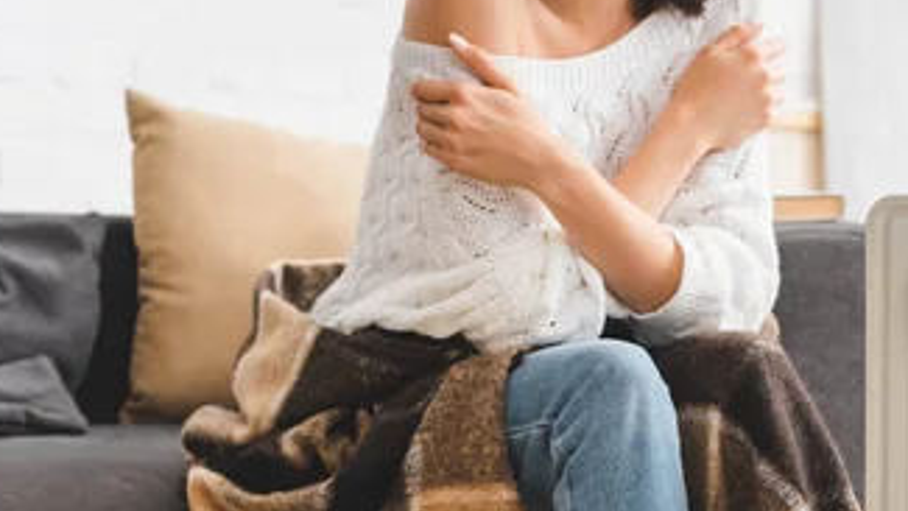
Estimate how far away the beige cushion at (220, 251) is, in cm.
239.5
